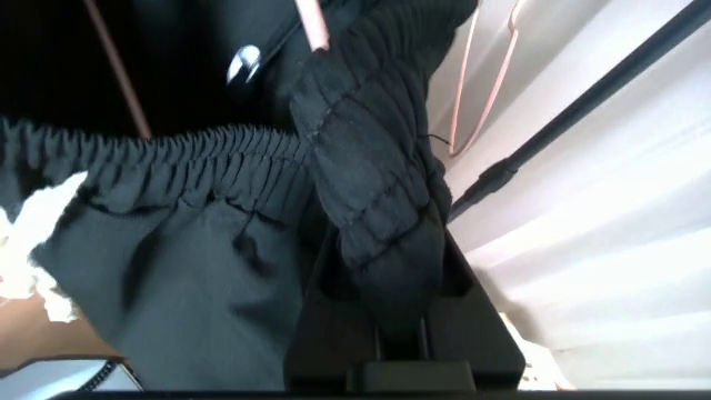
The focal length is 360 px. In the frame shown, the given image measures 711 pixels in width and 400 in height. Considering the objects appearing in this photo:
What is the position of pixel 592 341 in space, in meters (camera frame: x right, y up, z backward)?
(0.761, -0.446, -1.122)

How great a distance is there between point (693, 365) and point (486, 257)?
1.901 ft

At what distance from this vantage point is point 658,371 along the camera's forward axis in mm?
1031

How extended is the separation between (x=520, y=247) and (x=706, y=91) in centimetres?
58.1

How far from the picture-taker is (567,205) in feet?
2.688

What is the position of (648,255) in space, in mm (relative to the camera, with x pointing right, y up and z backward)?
(653, -118, -779)

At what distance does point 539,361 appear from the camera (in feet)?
3.252

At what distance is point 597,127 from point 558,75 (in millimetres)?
127

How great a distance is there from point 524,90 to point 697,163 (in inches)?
12.19

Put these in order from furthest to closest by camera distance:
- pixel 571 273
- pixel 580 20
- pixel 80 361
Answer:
1. pixel 571 273
2. pixel 80 361
3. pixel 580 20

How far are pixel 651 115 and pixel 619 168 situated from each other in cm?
12.5

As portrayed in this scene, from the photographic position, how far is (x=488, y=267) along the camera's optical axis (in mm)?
1189

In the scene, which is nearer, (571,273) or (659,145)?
(659,145)

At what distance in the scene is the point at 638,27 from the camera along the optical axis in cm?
52.7

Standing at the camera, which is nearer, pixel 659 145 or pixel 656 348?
pixel 659 145

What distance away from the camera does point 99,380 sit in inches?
28.47

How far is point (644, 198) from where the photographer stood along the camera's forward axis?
0.699 metres

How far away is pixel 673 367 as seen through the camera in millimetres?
975

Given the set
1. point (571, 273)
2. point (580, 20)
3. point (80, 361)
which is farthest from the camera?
point (571, 273)

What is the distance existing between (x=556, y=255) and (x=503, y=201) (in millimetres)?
203

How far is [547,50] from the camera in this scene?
628mm

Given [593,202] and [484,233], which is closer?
[593,202]

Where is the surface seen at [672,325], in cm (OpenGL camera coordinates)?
(79.5, -30.7, -87.5)
